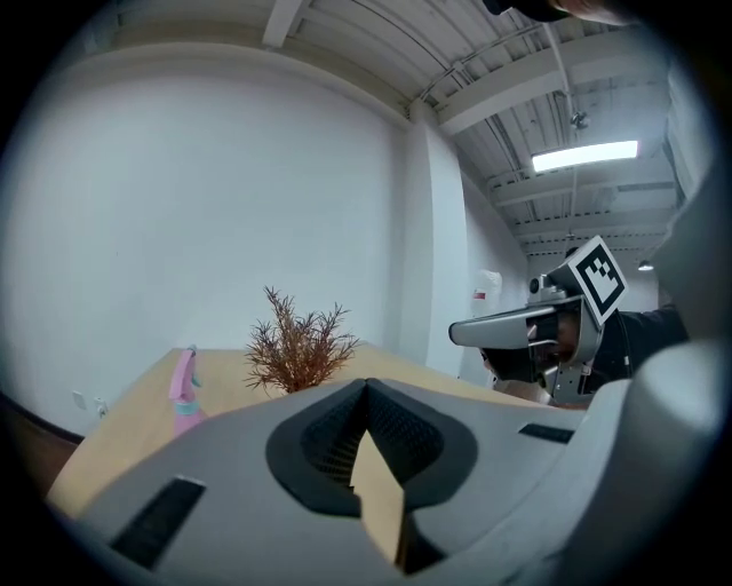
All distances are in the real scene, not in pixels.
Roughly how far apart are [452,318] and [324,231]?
3.751 ft

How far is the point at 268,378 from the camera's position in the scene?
0.294 metres

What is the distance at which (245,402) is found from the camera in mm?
347

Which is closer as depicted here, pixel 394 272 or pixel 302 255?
pixel 302 255

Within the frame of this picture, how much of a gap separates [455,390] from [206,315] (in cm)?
102.0

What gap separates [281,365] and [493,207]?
3.888 metres

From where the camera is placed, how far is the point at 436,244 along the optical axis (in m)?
1.151

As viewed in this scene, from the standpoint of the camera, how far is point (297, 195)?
814 mm

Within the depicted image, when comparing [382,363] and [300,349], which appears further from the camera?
[382,363]

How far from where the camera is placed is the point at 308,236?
2.840 ft

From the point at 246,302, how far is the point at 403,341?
1.075 meters

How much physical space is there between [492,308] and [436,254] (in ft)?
3.241

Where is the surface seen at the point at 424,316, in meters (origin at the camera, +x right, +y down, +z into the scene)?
(0.406, 0.164, 1.173)

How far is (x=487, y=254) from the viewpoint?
2597mm

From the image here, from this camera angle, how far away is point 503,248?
319.0 centimetres

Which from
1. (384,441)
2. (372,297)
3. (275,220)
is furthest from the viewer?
(372,297)

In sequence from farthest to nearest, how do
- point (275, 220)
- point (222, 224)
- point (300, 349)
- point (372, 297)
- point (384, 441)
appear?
point (372, 297), point (275, 220), point (222, 224), point (300, 349), point (384, 441)

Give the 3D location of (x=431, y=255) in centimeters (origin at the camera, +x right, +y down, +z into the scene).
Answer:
(45.0, -26.1, 114.7)

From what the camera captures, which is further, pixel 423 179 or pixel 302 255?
pixel 423 179

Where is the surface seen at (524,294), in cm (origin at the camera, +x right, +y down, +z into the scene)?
(523.5, 5.3, 458.4)

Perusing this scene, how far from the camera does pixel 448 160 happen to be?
132.1 cm

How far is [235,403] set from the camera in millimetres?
331

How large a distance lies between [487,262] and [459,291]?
185.4 cm
